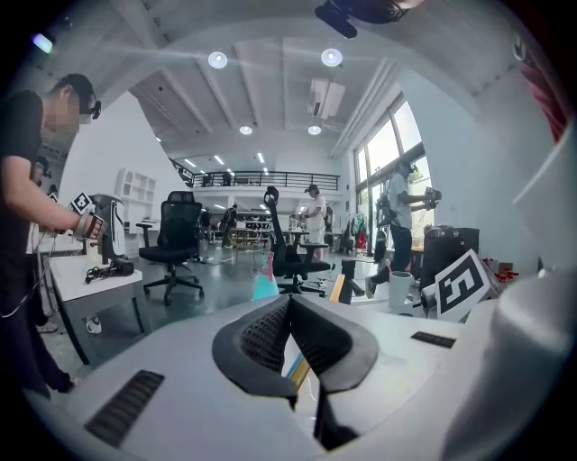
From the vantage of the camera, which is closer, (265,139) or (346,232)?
(346,232)

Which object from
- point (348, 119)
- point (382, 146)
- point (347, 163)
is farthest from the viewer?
point (347, 163)

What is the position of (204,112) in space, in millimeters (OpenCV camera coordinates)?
(-3806, -5255, 4461)

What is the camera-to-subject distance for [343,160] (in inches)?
231.07

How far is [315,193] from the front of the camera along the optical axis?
107.35 inches

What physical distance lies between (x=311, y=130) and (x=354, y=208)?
3725mm

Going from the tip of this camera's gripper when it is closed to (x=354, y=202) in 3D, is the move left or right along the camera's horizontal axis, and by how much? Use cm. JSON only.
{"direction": "right", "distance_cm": 279.0}

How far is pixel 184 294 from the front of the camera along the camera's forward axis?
1216 millimetres

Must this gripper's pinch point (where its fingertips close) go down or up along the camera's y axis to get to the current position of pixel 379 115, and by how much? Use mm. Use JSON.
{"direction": "up", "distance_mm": 3706}

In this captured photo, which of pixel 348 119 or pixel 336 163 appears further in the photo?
pixel 336 163

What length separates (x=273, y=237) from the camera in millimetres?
1336

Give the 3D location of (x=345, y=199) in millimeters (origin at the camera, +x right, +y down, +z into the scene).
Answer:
(2594, -1300, 5865)

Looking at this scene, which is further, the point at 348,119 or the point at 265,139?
the point at 265,139

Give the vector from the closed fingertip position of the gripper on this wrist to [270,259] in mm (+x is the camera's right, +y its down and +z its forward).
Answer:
(-56, 34, 257)

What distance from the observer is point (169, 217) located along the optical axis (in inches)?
54.01

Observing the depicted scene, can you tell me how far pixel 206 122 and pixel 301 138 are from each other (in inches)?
188.88

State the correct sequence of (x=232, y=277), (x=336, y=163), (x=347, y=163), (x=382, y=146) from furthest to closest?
(x=336, y=163) > (x=347, y=163) > (x=382, y=146) > (x=232, y=277)

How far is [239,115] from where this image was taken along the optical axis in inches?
200.30

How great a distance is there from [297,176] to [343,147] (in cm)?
255.0

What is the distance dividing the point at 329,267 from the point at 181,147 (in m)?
9.118

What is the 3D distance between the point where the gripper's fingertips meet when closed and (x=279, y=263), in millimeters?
1118

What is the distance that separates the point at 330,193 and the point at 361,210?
5.808 ft

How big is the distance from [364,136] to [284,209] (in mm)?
5155

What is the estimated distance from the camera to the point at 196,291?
1360 mm

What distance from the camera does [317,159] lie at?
630.8cm

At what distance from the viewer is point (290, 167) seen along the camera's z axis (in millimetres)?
6339

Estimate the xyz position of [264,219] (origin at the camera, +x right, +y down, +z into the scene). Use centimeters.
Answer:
(-121.0, -44.5, 683.7)
